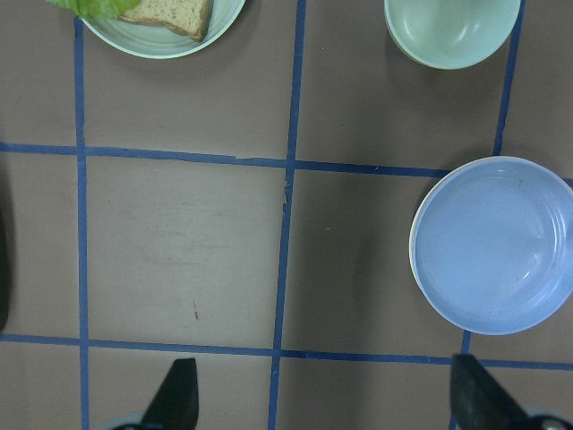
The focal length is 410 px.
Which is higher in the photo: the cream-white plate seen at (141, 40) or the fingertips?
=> the cream-white plate seen at (141, 40)
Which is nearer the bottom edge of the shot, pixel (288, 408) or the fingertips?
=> pixel (288, 408)
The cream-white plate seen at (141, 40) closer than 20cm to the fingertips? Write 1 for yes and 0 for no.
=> 0
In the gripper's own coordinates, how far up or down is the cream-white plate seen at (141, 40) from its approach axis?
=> 21.8cm up
